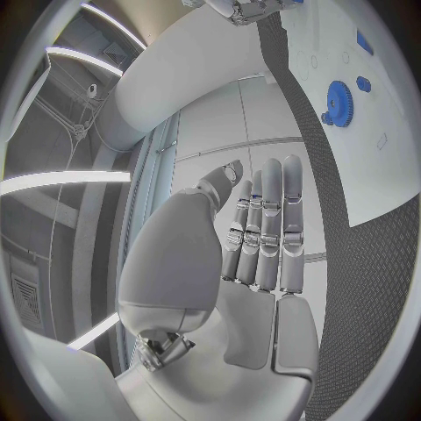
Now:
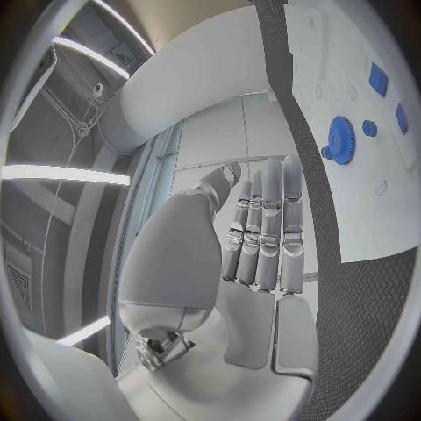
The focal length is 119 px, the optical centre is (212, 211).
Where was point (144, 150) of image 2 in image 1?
[142, 145]
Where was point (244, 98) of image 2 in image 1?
[241, 82]
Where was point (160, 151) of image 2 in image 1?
[158, 144]
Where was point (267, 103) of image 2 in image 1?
[265, 86]
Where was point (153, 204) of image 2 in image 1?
[156, 198]
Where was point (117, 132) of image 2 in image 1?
[115, 131]
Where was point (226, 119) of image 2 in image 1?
[224, 105]
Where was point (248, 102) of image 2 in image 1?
[245, 85]
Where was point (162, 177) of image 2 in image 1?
[163, 170]
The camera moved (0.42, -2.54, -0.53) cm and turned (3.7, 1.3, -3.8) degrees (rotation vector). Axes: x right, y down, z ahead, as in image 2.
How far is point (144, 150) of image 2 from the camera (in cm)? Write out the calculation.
Same point in image 1: (142, 145)
Lens distortion: too large to triangulate
Estimated depth ≈ 168.7 cm
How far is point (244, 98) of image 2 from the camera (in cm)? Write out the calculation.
Same point in image 1: (241, 82)
Lens distortion: too large to triangulate
Estimated depth ≈ 133.6 cm
